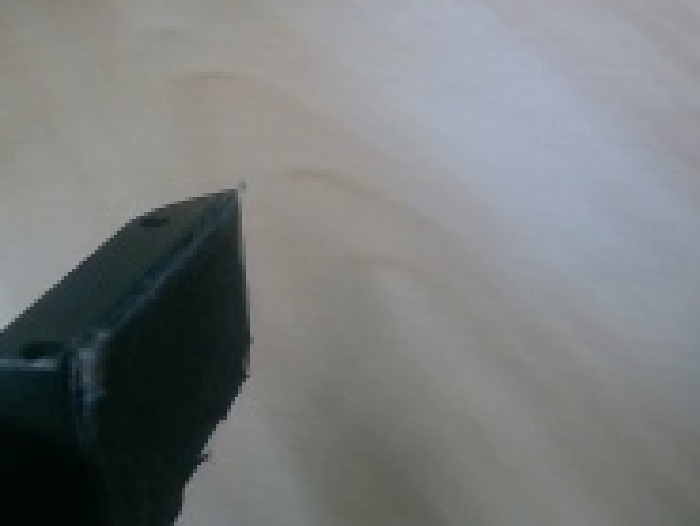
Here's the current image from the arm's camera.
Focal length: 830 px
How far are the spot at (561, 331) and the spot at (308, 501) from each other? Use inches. about 1.7 inches
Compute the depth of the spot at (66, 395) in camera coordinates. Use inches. about 2.6 inches
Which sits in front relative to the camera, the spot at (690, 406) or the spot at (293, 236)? the spot at (690, 406)
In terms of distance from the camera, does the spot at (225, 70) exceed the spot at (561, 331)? yes
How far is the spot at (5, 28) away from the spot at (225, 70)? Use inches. about 1.9 inches
